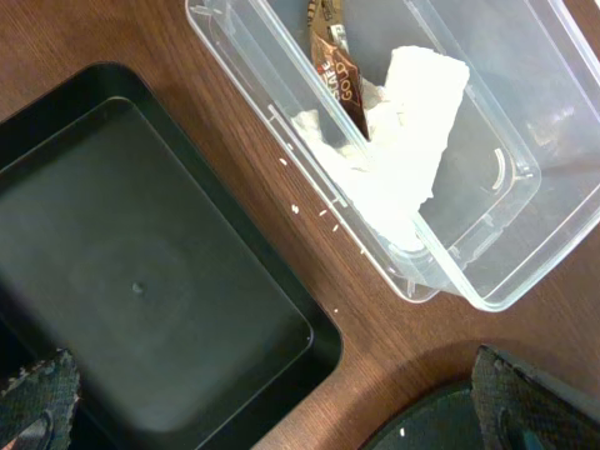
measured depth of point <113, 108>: 30.0 centimeters
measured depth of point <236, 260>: 32.3 centimeters
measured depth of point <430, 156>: 34.2 centimeters
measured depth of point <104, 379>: 29.2 centimeters
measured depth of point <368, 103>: 32.2 centimeters
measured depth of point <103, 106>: 29.8 centimeters
